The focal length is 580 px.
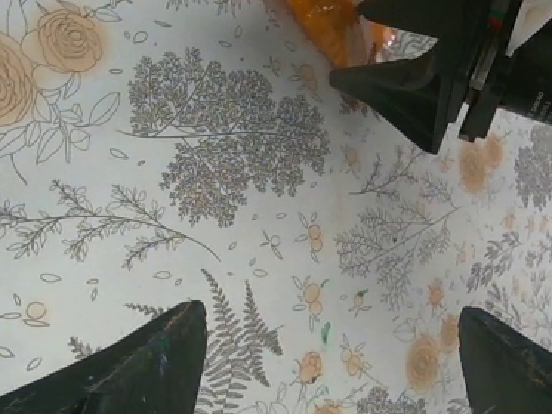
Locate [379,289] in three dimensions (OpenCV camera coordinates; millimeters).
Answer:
(70, 56, 386)

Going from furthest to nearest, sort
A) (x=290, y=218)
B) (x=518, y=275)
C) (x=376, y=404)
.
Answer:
1. (x=518, y=275)
2. (x=376, y=404)
3. (x=290, y=218)

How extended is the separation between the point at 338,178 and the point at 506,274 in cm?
23.4

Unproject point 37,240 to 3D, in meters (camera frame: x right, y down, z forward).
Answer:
(-0.096, 0.014, 0.246)

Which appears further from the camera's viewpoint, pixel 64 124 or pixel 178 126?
pixel 178 126

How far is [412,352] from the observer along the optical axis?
407 millimetres

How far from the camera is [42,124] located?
0.25m

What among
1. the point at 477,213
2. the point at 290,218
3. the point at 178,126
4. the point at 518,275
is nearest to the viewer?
the point at 178,126

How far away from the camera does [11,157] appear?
9.54 inches

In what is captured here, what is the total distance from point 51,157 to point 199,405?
0.14 m

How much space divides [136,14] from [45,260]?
12.1 centimetres

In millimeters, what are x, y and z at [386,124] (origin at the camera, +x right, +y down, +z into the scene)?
(77, -57, 402)

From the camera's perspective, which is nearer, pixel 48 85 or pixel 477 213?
pixel 48 85

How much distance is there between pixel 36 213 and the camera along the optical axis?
0.25 m

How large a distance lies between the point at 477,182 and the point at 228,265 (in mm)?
267

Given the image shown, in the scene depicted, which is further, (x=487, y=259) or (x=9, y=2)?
(x=487, y=259)

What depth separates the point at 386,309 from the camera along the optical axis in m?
0.39

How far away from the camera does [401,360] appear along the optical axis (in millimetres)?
398

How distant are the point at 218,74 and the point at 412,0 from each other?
0.12 metres

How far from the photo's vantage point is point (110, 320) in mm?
262

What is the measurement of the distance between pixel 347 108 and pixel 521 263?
0.27m

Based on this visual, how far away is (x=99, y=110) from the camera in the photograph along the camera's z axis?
26.8 cm

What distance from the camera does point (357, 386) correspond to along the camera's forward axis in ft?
1.20
